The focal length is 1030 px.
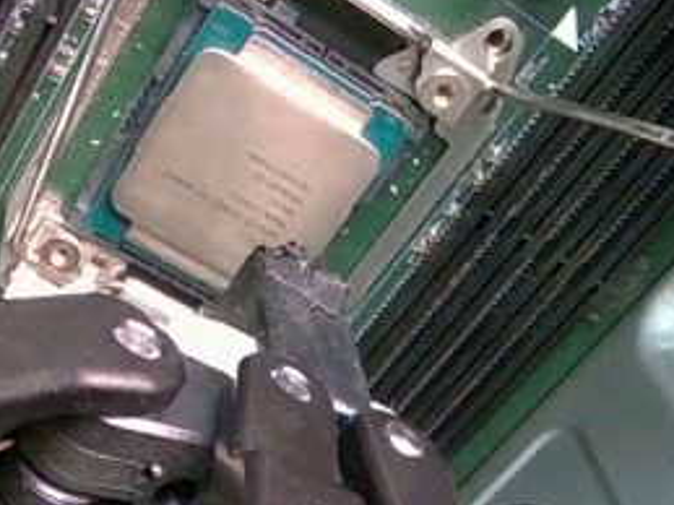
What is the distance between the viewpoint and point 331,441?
0.370 ft

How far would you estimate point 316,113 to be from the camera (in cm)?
20.3

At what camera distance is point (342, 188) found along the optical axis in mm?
210

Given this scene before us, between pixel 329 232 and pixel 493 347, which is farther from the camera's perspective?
pixel 493 347

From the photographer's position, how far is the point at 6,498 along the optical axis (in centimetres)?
10.3

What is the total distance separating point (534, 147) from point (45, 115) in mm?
98

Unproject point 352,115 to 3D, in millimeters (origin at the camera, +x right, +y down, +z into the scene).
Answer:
(3, -26, 205)

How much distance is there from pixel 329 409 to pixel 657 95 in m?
0.125

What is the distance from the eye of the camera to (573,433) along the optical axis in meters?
0.236

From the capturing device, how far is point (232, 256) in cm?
21.4

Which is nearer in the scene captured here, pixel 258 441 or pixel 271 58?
pixel 258 441

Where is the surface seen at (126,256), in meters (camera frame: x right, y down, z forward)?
(-0.045, 0.001, 0.216)

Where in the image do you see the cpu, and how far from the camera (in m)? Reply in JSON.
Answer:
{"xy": [256, 154], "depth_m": 0.205}

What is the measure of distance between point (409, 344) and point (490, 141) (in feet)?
0.158

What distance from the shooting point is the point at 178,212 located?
0.208 meters

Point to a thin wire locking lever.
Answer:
(646, 128)

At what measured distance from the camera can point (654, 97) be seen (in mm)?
217

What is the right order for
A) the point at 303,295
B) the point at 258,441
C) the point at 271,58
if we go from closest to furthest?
the point at 258,441 < the point at 303,295 < the point at 271,58

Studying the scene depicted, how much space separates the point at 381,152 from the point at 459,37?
26 millimetres
